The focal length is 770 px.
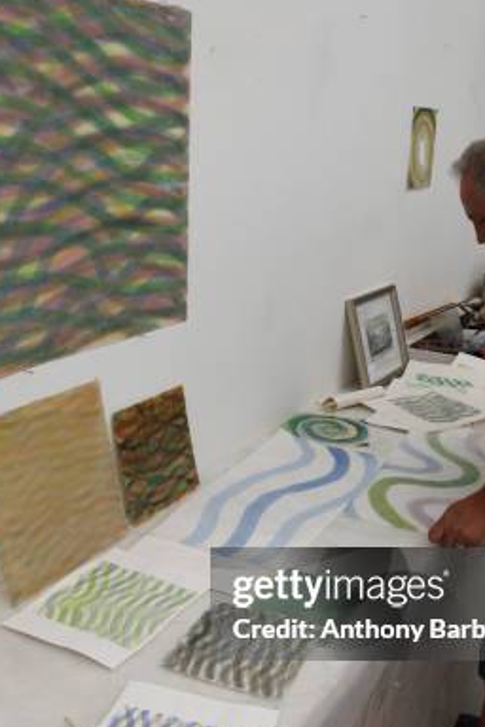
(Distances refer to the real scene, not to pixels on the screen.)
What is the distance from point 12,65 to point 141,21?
28 centimetres

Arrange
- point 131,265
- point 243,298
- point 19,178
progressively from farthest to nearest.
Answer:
point 243,298 > point 131,265 > point 19,178

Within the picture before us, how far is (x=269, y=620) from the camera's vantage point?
124cm

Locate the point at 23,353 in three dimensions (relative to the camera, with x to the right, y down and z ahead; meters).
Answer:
(-0.34, -0.01, 1.25)

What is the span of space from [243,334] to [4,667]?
0.91 metres

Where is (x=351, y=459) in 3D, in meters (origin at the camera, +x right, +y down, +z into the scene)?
(0.26, 0.23, 1.84)

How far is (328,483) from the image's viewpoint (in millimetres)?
1716

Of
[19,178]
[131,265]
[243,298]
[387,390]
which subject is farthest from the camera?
[387,390]

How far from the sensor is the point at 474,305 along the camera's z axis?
3.16 metres

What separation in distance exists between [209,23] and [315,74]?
437 millimetres

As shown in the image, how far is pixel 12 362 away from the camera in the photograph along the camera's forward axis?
1230 mm

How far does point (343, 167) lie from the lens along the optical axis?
81.3 inches

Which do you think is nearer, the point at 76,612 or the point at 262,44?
the point at 76,612

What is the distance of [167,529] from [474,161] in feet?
2.96

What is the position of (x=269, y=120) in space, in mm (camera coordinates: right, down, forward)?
(62, -525, 1701)

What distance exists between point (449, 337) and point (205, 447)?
54.8 inches

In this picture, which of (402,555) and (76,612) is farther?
(402,555)

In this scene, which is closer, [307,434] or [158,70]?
[158,70]

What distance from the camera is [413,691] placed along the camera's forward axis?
4.82 ft

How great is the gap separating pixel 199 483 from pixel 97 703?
0.67m

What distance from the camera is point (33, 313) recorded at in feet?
4.11

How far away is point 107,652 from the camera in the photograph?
115 cm

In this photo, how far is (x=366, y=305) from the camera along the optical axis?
2316 millimetres
